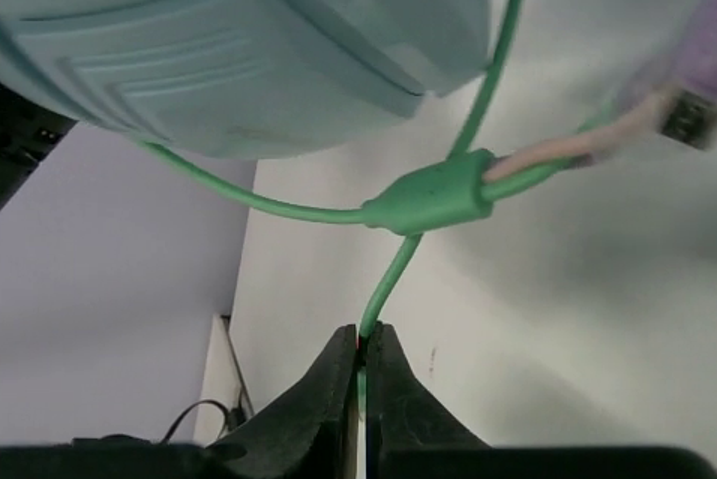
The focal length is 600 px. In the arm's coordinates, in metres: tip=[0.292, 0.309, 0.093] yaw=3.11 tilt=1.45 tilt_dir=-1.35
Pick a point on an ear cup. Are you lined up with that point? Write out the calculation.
Ear cup: pixel (236, 18)
Spot straight below the gripper: (573, 364)
Error right in the picture ≈ 0.059 m, ignoring height (the point only appears left of the landing spot because of the viewpoint)
Error up in the picture ≈ 0.030 m
Picture right, in the arm's axes = (cos(yaw), sin(yaw)) = (cos(3.11), sin(3.11)) = (-1.000, 0.032)
Picture up, in the arm's axes = (-sin(yaw), cos(yaw)) = (-0.032, -1.000)
Move = error right * picture right + error up * picture up = 0.059 * (-1.000, 0.032) + 0.030 * (-0.032, -1.000) = (-0.060, -0.028) m
New position = tip + move = (0.292, 0.309) + (-0.060, -0.028) = (0.232, 0.281) m
Distance to move = sqrt((-0.060)^2 + (-0.028)^2) = 0.066 m
Lined up (within 0.02 m)? 0.066 >= 0.02, so no
